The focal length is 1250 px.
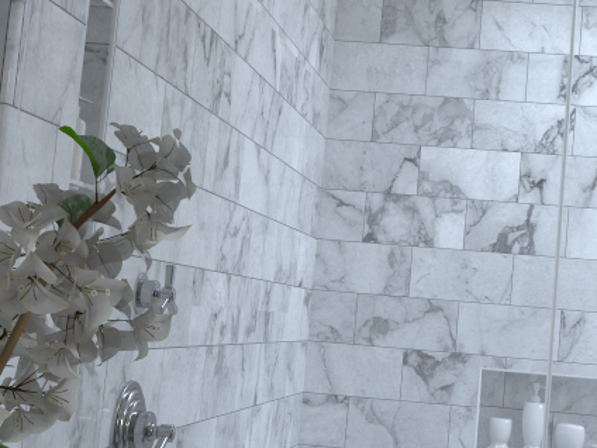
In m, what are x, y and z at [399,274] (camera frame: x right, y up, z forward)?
(0.50, -0.25, 6.18)

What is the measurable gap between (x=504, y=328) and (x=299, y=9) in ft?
6.44

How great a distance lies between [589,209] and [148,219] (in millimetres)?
5168

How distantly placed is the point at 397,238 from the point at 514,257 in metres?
0.61

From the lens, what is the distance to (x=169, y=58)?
5.52 m

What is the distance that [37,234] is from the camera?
1.12 metres

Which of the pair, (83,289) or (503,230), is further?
(503,230)

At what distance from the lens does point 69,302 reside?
1178mm

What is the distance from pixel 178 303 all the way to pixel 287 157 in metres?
1.27

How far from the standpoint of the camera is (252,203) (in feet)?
18.9

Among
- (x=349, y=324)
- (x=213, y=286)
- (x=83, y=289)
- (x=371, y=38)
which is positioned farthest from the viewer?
(x=371, y=38)

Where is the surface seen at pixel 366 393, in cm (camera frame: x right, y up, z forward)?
(33, -80, 593)

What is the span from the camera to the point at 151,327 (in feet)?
4.08

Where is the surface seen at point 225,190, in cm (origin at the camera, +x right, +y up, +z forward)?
(-32, 15, 558)

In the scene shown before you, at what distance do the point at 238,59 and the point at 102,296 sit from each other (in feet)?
15.7

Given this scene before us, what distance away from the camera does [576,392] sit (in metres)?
5.72

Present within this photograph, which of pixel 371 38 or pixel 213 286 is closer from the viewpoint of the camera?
pixel 213 286

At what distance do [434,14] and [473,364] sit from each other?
204 cm

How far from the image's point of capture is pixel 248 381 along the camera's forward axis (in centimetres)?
544

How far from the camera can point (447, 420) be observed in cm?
574

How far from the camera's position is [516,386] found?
581 cm

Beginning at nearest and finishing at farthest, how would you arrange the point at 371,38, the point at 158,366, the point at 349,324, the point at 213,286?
1. the point at 158,366
2. the point at 213,286
3. the point at 349,324
4. the point at 371,38

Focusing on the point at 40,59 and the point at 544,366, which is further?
the point at 544,366
